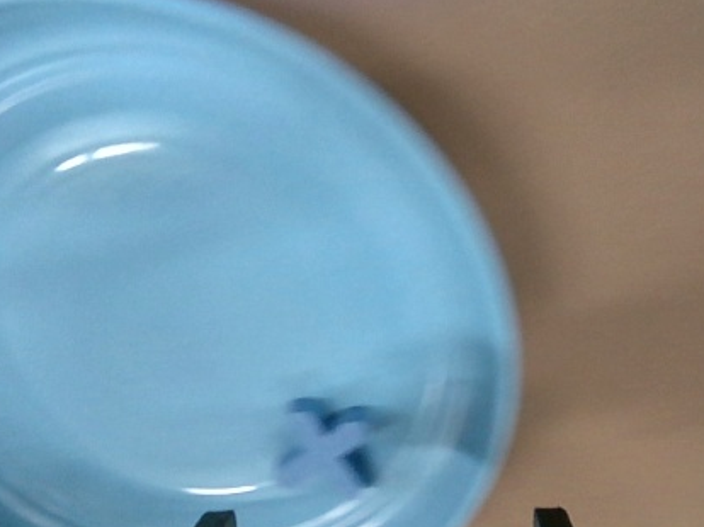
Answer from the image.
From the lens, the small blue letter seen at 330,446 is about 8 inches away.
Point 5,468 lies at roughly 9 inches from the camera.
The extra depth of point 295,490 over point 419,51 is 2 inches.
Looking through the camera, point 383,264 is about 7 inches away.
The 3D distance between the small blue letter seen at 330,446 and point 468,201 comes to 3 inches.
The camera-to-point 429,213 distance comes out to 7 inches.
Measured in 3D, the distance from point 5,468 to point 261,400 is 3 inches.
